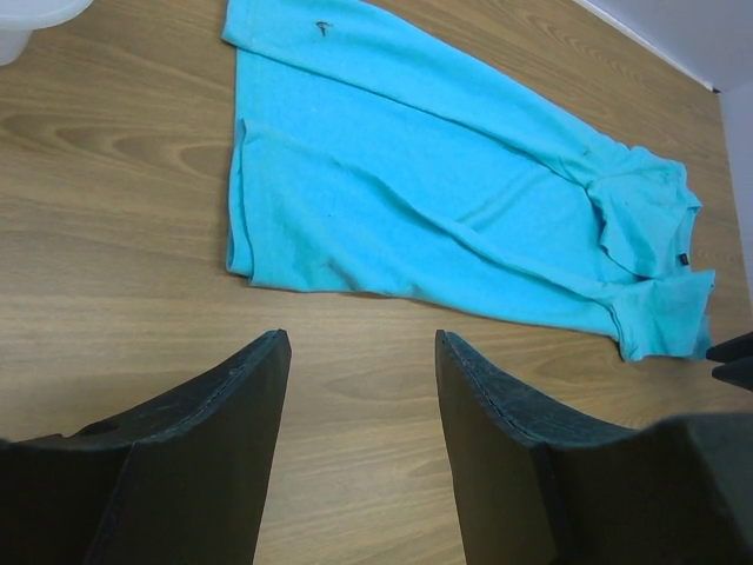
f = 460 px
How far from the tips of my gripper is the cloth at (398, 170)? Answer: It's 25.0 cm.
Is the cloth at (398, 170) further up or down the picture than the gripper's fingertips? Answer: In the picture, the cloth at (398, 170) appears further up.
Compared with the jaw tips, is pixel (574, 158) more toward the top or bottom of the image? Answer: Pixel (574, 158) is nearer the top of the image than the jaw tips.
